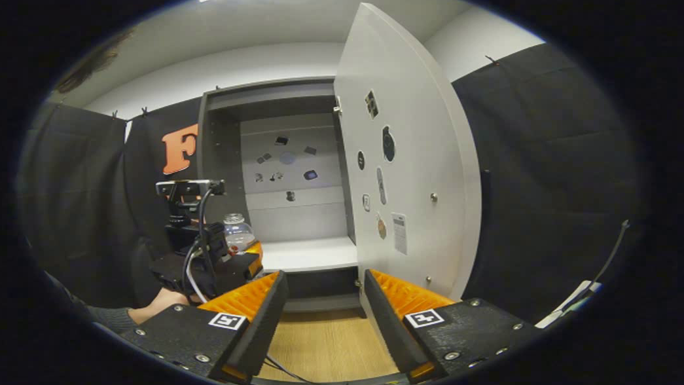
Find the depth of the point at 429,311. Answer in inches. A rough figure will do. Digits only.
3
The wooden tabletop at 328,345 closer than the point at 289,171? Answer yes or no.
Yes.
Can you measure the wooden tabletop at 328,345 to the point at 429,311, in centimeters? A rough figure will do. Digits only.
64
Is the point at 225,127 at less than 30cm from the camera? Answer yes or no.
No.
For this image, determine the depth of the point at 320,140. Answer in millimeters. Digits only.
829
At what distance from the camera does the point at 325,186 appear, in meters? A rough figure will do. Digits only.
0.85
